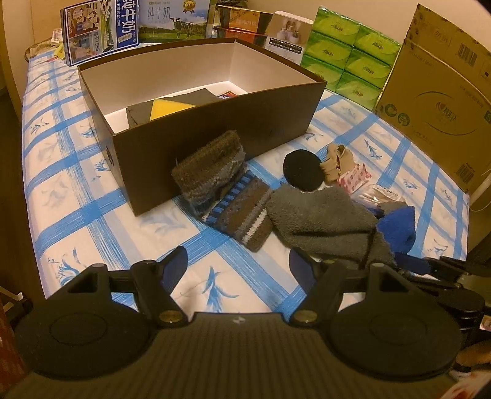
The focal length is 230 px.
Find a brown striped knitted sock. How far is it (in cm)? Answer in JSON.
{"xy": [236, 209], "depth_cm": 26.3}
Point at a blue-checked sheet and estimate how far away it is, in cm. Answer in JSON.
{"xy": [77, 212], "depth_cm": 23.8}
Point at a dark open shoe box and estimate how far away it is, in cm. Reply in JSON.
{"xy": [215, 123], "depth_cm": 23.5}
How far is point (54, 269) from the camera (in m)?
0.187
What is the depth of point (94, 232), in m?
0.228
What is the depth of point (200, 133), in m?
0.232
